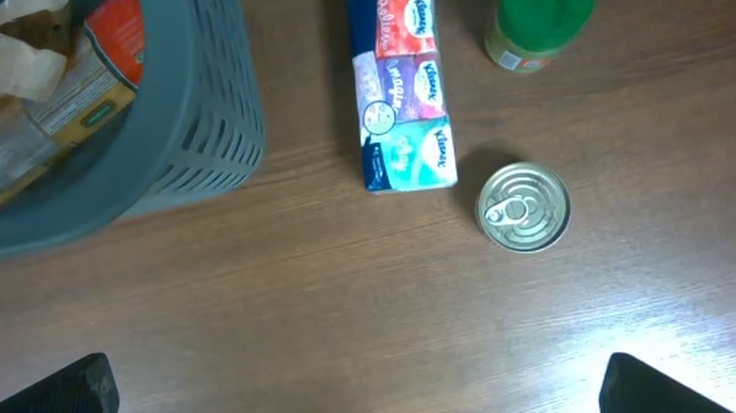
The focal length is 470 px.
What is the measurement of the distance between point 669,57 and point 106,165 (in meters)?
0.459

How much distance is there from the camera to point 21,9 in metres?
0.415

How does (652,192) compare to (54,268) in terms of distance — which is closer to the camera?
(652,192)

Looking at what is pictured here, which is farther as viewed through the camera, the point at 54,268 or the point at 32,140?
the point at 54,268

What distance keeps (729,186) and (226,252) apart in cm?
45.5

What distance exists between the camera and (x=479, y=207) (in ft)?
1.310

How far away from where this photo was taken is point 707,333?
41.2 centimetres

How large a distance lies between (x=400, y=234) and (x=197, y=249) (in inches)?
7.61

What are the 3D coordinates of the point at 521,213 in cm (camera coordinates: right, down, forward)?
(12.8, 0.5, 39.7)

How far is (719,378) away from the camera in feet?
1.346

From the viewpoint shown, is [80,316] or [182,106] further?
[80,316]

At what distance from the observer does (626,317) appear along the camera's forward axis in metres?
0.417

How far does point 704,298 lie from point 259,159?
40.8cm

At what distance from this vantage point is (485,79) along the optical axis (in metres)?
0.432

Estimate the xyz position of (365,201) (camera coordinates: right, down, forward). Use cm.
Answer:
(-0.2, -0.5, 43.7)

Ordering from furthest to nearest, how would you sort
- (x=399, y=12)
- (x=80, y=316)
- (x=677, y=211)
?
(x=80, y=316) → (x=677, y=211) → (x=399, y=12)

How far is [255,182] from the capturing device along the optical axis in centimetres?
44.5

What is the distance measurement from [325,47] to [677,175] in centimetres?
33.7

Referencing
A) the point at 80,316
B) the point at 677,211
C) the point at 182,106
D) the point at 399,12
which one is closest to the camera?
the point at 182,106

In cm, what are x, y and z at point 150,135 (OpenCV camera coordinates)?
(-7.5, -2.4, 16.1)

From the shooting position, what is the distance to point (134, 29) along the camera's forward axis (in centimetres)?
38.6

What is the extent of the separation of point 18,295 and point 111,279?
0.325ft

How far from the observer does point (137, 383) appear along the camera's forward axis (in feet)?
1.466
